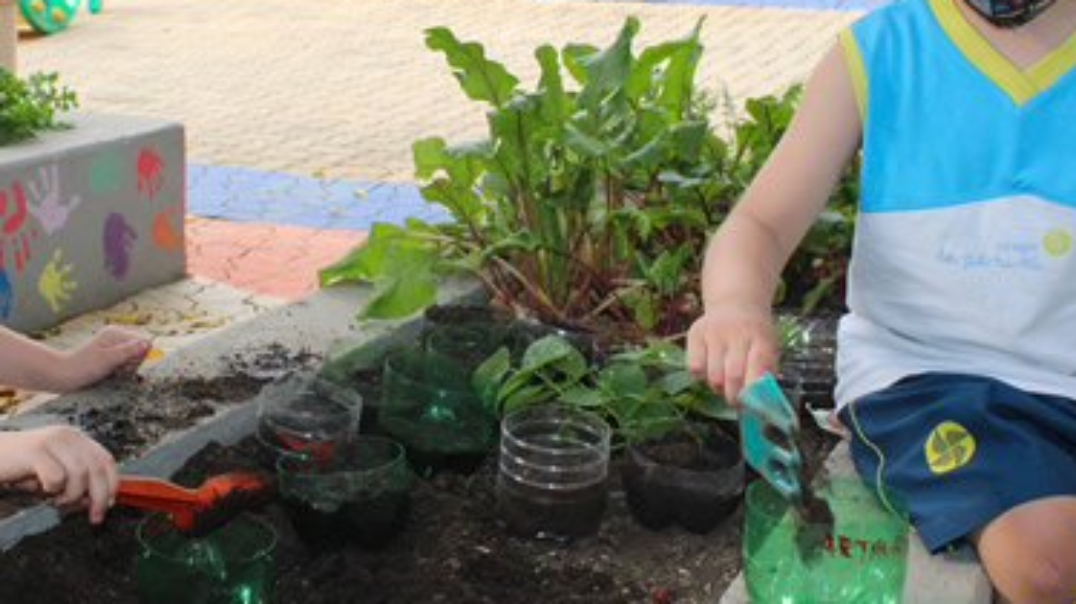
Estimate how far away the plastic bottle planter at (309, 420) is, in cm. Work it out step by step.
Opposite edges: (256, 415), (361, 415)
Actual size ≈ 16.5 cm
Apparent size = 361 - 256 = 105 px
Focal length ≈ 1620 px
Depth = focal length · actual size / apparent size = 1620 · 16.5 / 105 = 254.6 cm
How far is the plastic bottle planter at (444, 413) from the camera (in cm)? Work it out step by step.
Opposite edges: (420, 343), (420, 463)
Actual size ≈ 19.8 cm
Apparent size = 463 - 343 = 120 px
Depth = focal length · actual size / apparent size = 1620 · 19.8 / 120 = 267.3 cm
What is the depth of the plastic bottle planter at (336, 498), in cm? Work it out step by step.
Opposite edges: (276, 489), (414, 489)
Actual size ≈ 19.7 cm
Apparent size = 414 - 276 = 138 px
Depth = focal length · actual size / apparent size = 1620 · 19.7 / 138 = 231.3 cm
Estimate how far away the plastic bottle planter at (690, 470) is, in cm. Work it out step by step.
Opposite edges: (620, 477), (745, 477)
Actual size ≈ 19.0 cm
Apparent size = 745 - 620 = 125 px
Depth = focal length · actual size / apparent size = 1620 · 19.0 / 125 = 246.2 cm
